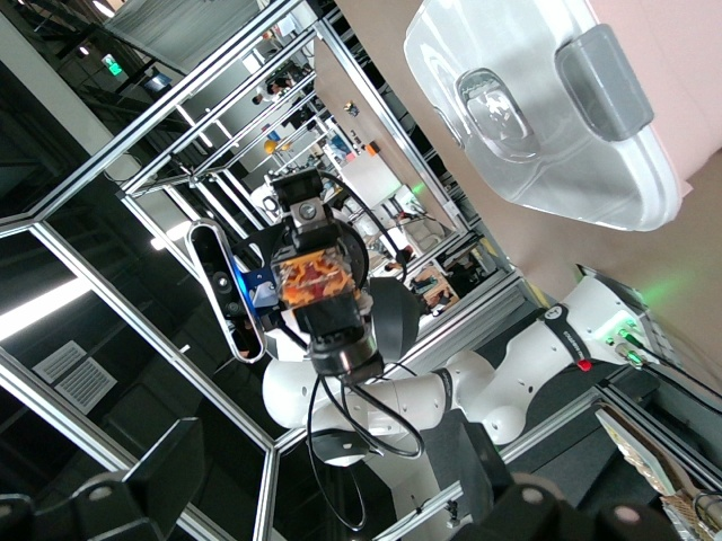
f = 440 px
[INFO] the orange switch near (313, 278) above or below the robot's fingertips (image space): above
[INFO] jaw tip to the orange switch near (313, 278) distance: 8.6 cm
